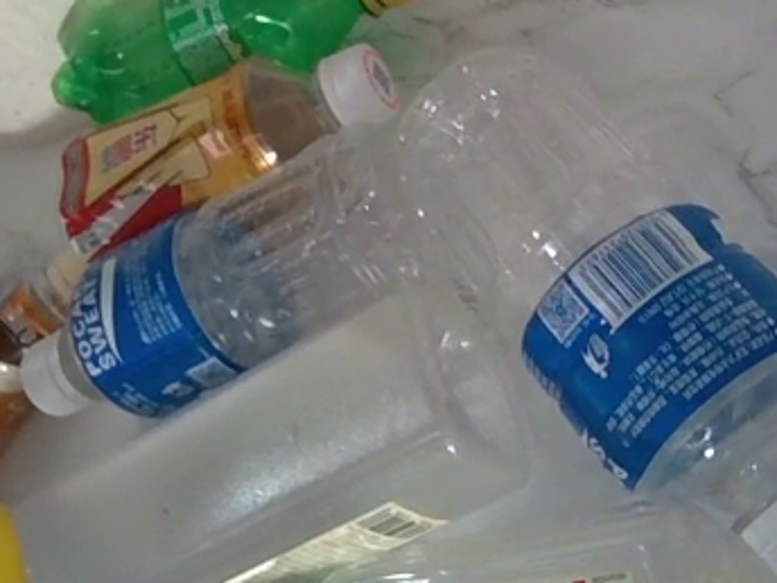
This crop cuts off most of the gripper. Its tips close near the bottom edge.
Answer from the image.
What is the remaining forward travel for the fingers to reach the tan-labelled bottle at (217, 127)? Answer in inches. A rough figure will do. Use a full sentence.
The axial distance from the jaws to the tan-labelled bottle at (217, 127) is 9 inches.
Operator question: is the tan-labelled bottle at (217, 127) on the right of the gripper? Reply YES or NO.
NO
